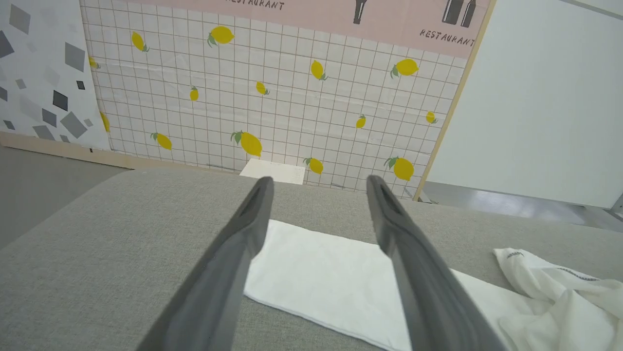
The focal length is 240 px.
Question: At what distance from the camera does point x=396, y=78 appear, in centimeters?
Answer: 79.1 centimeters

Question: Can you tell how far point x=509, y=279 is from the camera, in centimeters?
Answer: 27.6 centimeters

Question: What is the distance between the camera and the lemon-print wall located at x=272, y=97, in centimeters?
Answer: 84.3 centimeters

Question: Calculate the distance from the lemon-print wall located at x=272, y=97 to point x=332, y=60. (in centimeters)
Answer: 23.8 centimeters

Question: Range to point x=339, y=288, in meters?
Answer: 0.239 meters

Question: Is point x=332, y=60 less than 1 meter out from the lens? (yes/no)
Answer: Yes

